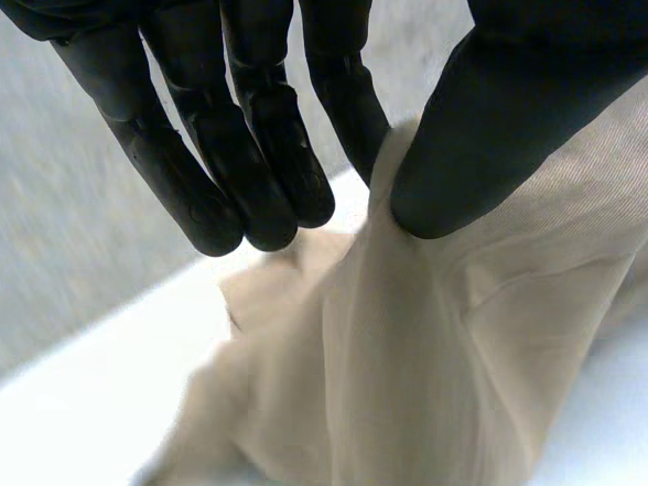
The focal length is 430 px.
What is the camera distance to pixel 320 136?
0.748 meters

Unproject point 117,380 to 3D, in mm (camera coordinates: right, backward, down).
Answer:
(-253, -520, 169)

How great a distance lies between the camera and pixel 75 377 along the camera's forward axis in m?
0.555

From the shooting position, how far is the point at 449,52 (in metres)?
0.829

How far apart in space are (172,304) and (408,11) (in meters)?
0.637

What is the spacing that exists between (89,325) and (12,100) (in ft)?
1.067

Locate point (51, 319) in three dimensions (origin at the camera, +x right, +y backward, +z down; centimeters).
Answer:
(-39.9, -62.1, 11.1)

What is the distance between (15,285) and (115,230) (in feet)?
0.493

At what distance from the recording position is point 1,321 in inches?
23.38

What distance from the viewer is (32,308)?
608 millimetres

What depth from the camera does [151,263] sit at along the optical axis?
26.33 inches

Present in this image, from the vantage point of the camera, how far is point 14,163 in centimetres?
56.4

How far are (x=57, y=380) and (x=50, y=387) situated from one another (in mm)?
12

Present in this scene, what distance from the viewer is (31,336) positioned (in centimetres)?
61.5

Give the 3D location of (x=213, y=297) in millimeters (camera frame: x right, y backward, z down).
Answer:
(-157, -612, 77)

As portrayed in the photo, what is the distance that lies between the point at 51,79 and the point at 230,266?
13.54 inches

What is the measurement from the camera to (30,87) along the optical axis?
1.820ft

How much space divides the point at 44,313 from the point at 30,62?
341 mm
